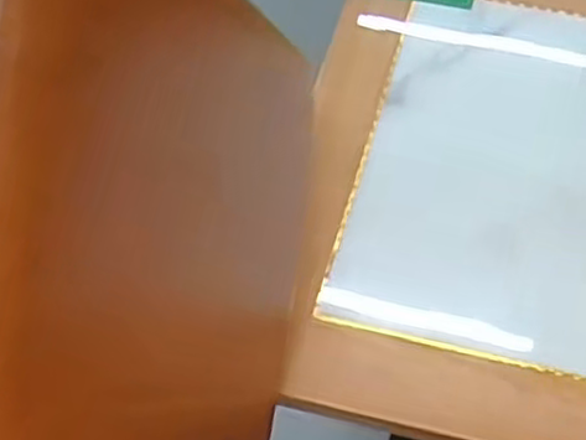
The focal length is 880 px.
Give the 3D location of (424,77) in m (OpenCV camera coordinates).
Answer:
(0.144, -0.157, 0.950)

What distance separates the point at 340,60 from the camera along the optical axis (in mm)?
973

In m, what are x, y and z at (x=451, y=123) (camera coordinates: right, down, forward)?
(0.169, -0.103, 0.920)

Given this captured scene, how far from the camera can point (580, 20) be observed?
0.959m

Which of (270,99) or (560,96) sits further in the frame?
(560,96)

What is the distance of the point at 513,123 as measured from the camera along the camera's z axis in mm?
911

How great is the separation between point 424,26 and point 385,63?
2.59 inches

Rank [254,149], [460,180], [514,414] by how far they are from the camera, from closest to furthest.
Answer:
[254,149]
[514,414]
[460,180]

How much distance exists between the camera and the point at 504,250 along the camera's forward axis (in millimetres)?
856

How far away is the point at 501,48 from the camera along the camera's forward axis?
0.951 metres

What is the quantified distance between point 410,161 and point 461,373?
8.84 inches

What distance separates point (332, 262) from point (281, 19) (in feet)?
4.485

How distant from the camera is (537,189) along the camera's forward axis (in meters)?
0.875

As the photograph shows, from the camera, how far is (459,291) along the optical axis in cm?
84.4

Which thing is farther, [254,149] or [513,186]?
[513,186]

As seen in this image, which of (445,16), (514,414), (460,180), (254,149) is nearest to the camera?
(254,149)

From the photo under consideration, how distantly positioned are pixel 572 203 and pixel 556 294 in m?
0.097

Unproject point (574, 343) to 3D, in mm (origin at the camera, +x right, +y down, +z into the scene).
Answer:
(266, 118, 813)

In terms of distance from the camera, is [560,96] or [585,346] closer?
[585,346]

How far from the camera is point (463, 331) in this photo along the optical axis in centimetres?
82.6

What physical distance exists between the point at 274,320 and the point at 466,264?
265 mm

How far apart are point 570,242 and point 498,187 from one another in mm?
92

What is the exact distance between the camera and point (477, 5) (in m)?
0.990
